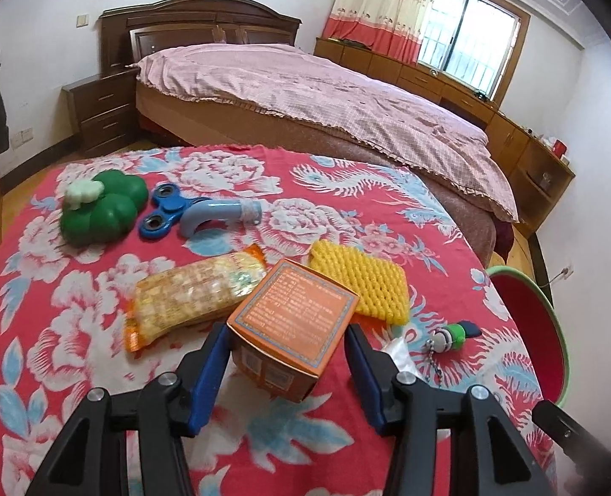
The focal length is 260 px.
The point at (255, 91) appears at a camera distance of 85.0 cm.
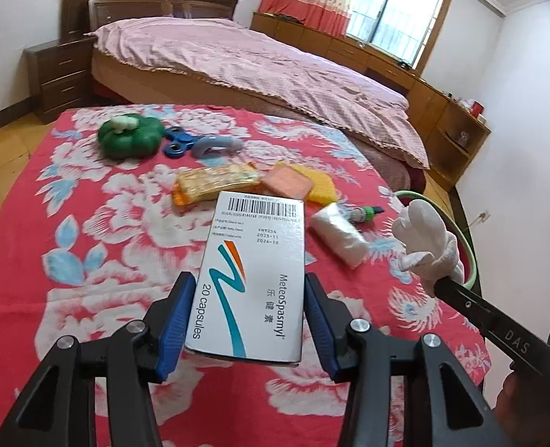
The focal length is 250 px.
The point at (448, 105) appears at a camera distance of 201.3 cm.
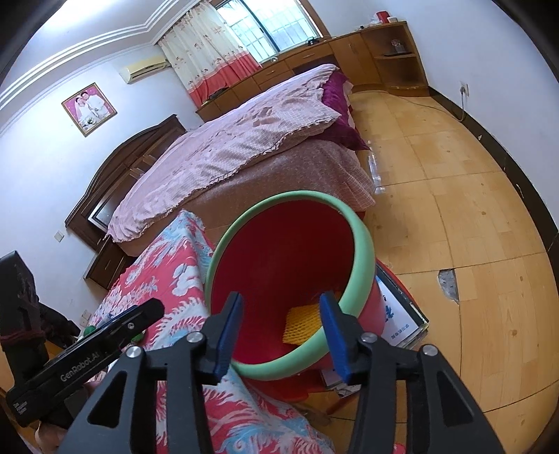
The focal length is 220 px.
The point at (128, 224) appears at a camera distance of 131.3 cm.
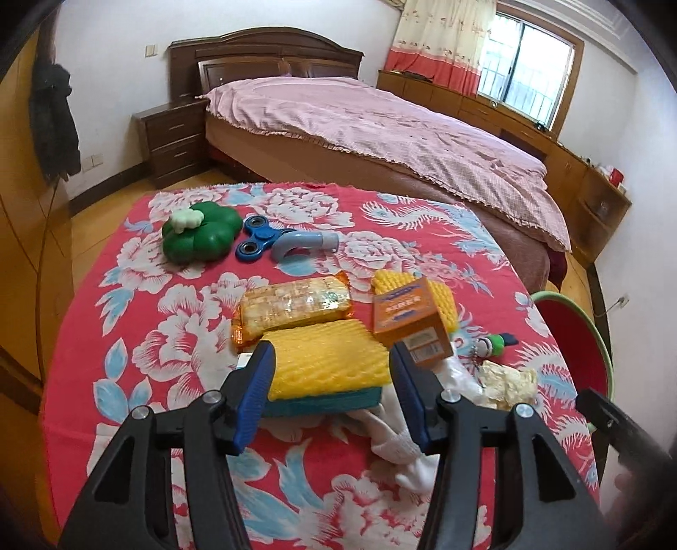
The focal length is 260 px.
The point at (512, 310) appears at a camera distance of 25.9 cm.
